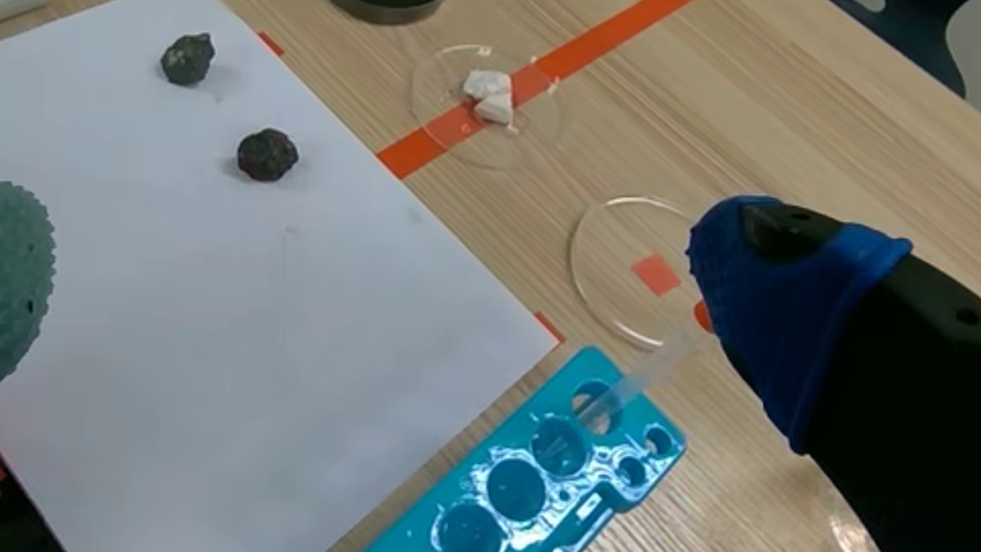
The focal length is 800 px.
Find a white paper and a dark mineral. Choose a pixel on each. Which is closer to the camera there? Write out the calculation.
White paper: pixel (257, 353), depth ≈ 34.0 cm
Dark mineral: pixel (265, 153), depth ≈ 38.2 cm
Comparison: 34.0 < 38.2
Closer to the camera: white paper
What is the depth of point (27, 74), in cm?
39.5
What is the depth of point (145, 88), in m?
0.406
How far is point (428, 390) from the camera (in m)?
0.349
